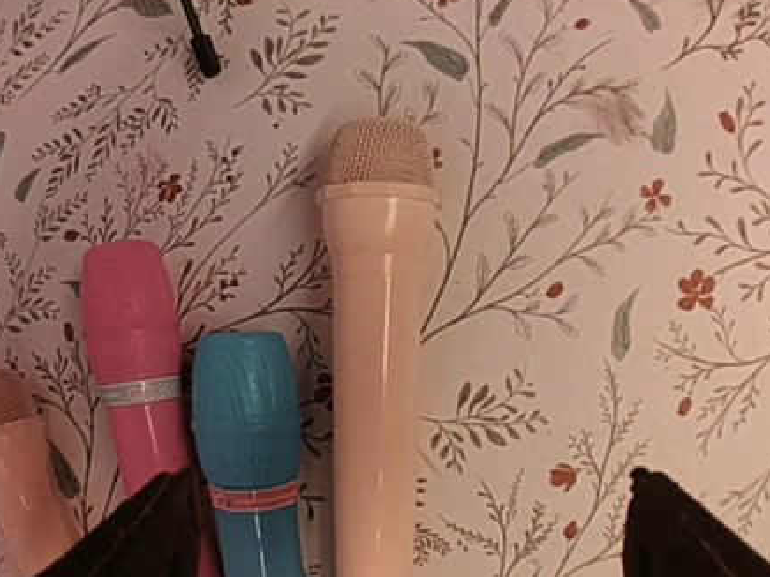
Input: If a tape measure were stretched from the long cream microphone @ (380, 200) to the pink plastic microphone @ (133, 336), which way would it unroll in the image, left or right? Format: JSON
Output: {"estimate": "left"}
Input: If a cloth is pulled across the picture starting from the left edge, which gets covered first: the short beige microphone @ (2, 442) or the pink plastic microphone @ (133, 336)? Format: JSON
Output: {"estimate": "the short beige microphone"}
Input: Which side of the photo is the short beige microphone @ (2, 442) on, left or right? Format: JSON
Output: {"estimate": "left"}
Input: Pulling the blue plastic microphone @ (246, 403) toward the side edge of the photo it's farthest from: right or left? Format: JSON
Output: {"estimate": "right"}
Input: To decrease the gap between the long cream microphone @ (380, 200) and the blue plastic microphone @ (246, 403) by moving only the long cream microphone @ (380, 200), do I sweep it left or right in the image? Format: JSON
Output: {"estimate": "left"}
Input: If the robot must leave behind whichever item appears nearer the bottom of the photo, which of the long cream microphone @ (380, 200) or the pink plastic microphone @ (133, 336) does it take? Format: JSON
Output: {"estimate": "the long cream microphone"}
